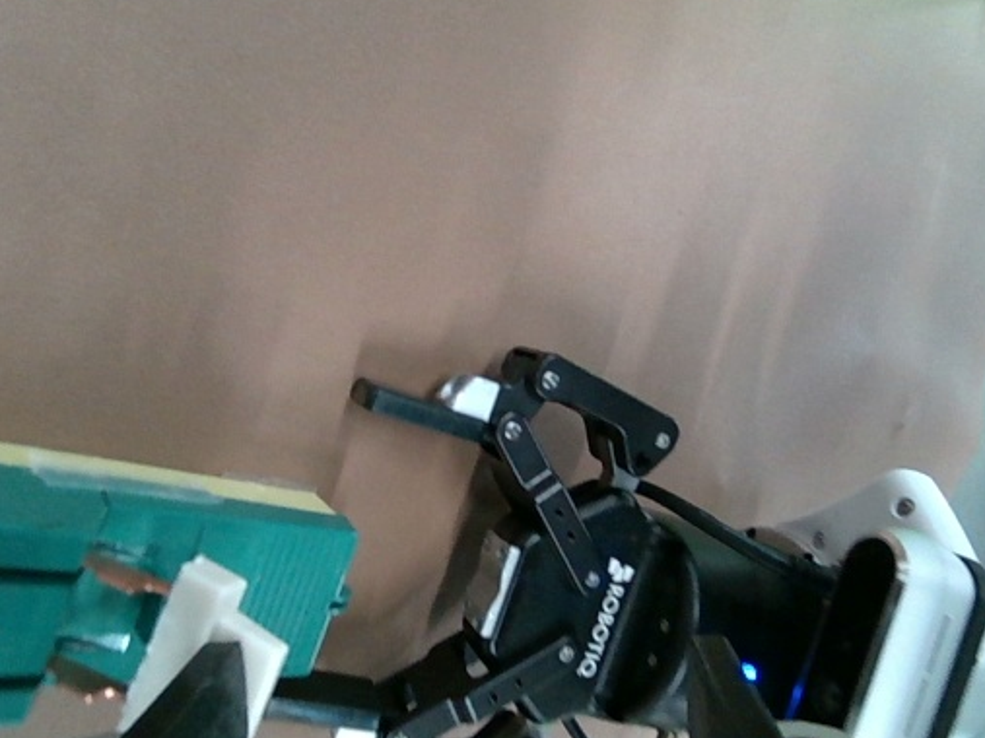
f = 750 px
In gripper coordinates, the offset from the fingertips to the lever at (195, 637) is 52mm to the left, 11mm up and 17mm back.
